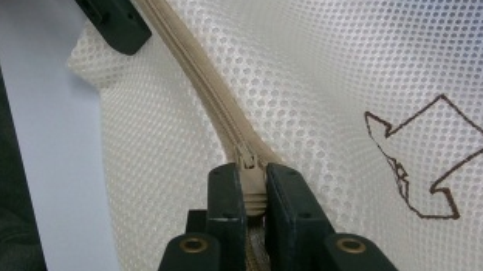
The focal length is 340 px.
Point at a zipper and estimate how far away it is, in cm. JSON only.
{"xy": [248, 150], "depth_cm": 11.1}
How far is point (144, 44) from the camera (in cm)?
18.2
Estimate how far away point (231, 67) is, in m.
0.125
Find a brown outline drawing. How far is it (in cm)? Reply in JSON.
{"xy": [387, 129], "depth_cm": 17.7}
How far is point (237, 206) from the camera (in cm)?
8.1
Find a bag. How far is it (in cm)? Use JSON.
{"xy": [431, 56], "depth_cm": 18.3}
